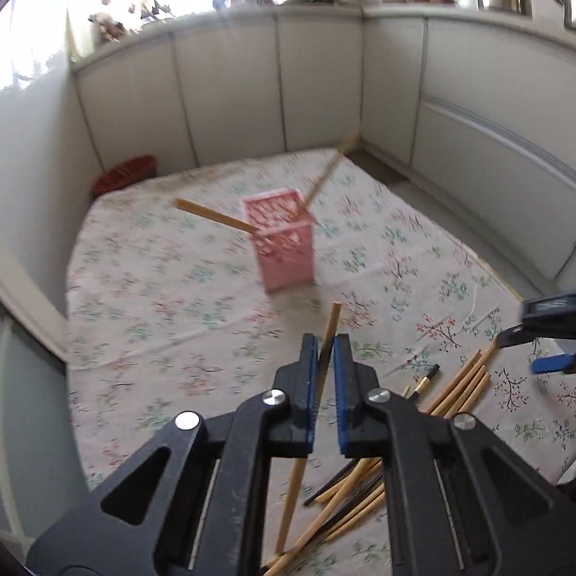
The z-distance from the camera to the bamboo chopstick at pixel (232, 223) is 25.0 centimetres.
The breadth of the pink perforated holder is about 6.6 centimetres.
The 3D distance between the pink perforated holder at pixel (283, 244) and the bamboo chopstick at pixel (232, 223) comes to 7.0 centimetres.
The longest visible dimension of the pink perforated holder is 12.2 centimetres.
The z-distance from the camera to the pink perforated holder is 30.6 centimetres.
